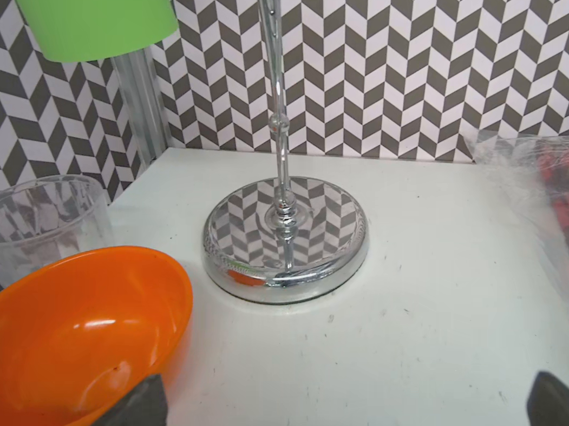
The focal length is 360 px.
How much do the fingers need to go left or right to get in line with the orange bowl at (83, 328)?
left by 0.170 meters
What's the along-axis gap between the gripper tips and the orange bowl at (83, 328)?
0.123 meters
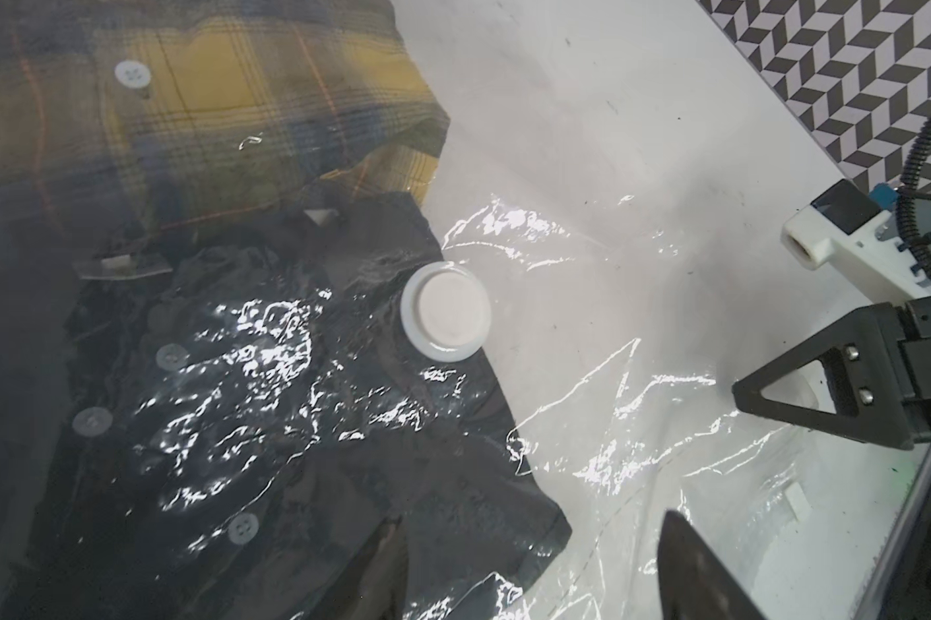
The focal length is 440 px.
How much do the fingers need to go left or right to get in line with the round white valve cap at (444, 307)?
left by 0.030 meters
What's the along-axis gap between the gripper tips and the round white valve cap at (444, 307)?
0.162 meters
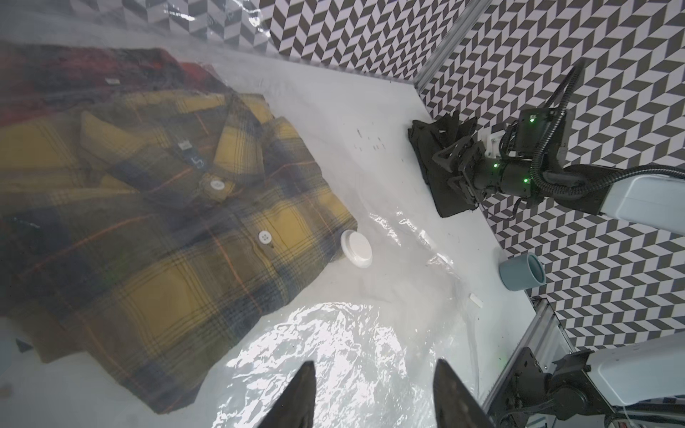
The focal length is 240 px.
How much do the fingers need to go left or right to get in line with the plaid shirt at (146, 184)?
left by 0.202 meters
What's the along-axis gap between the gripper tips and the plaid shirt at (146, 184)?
0.161 meters
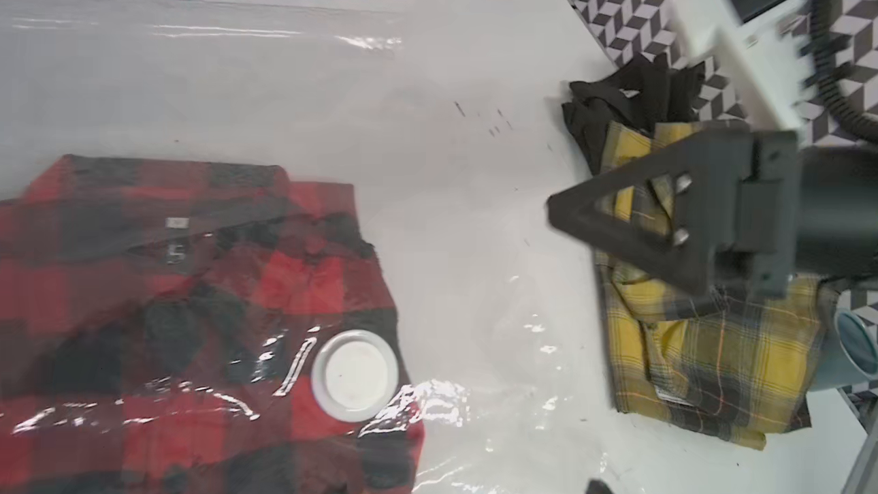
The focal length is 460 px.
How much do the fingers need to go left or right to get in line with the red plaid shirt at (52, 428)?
left by 0.185 meters
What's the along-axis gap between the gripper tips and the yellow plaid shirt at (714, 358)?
0.264 meters
